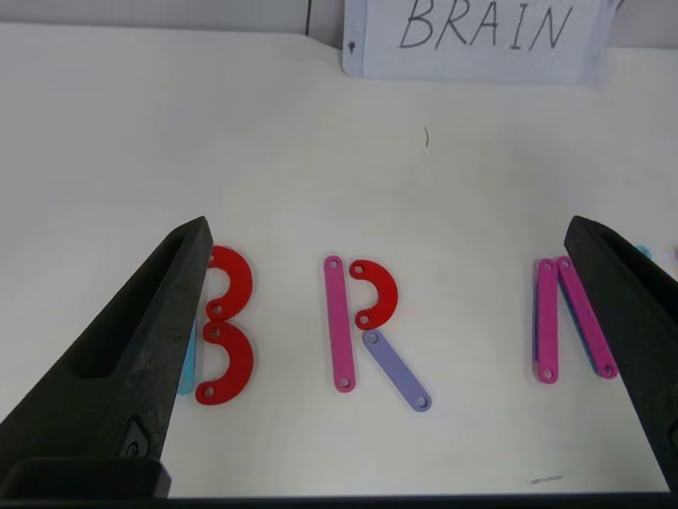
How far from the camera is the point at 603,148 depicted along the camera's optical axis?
0.564 m

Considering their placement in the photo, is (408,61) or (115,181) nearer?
(115,181)

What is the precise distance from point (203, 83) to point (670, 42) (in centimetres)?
66.6

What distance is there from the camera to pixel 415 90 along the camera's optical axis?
55.8cm

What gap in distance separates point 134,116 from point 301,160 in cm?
18.3

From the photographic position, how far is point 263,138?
49.9 centimetres

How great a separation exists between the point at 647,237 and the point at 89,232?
59.9 centimetres

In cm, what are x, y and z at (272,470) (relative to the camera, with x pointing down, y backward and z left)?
(17.5, -37.2, 5.4)

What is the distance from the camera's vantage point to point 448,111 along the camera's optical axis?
0.553 metres

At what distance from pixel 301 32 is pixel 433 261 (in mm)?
318

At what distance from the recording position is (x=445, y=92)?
564 millimetres

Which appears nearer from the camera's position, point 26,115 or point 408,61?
point 26,115

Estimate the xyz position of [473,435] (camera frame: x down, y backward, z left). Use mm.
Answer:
(161, -403, -121)

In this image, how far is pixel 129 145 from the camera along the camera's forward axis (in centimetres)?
47.4

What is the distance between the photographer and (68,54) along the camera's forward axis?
1.672ft

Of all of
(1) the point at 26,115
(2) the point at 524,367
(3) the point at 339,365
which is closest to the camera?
(3) the point at 339,365

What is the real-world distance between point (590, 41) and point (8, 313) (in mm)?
712

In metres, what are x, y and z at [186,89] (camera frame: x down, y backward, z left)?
(-0.184, -0.512, 0.169)

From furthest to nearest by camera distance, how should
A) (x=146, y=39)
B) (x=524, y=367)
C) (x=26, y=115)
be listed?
1. (x=146, y=39)
2. (x=26, y=115)
3. (x=524, y=367)

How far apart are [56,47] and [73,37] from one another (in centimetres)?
2.1

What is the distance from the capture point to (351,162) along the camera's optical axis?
50.1cm

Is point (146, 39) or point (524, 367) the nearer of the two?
point (524, 367)

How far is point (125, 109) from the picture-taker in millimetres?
492
